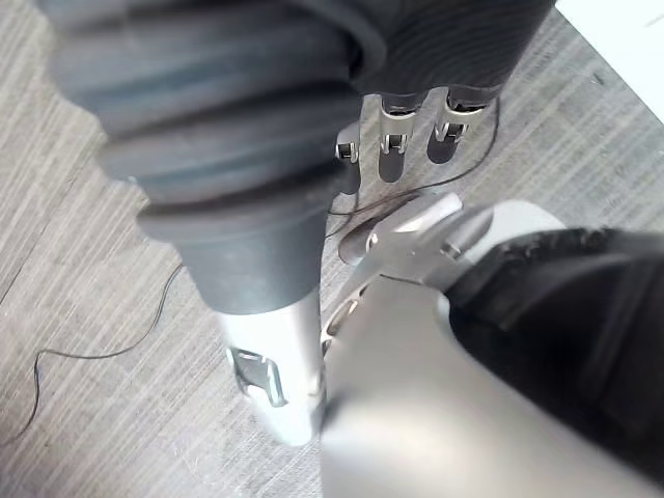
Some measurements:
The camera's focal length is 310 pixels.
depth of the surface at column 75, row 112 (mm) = 650
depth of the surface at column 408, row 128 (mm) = 199
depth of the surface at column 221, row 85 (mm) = 38
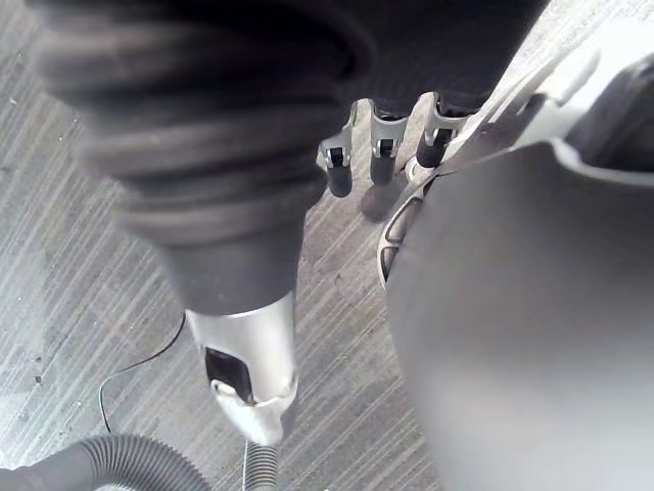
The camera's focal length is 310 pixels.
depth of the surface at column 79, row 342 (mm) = 717
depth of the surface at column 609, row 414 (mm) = 76
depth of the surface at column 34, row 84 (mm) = 683
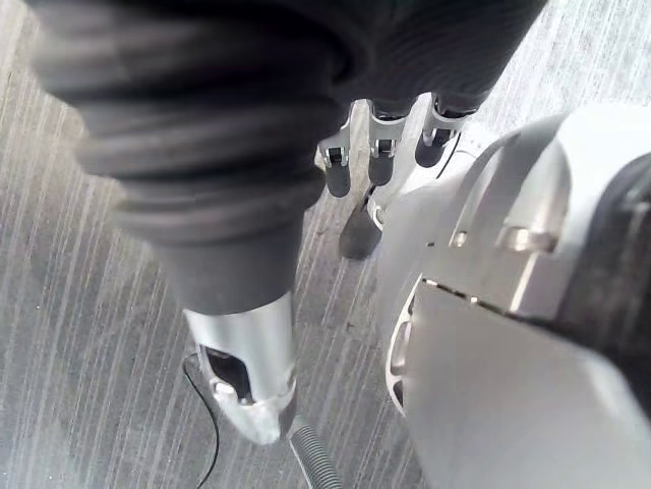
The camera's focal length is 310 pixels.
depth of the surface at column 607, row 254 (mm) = 62
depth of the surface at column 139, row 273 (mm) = 649
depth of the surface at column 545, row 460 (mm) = 66
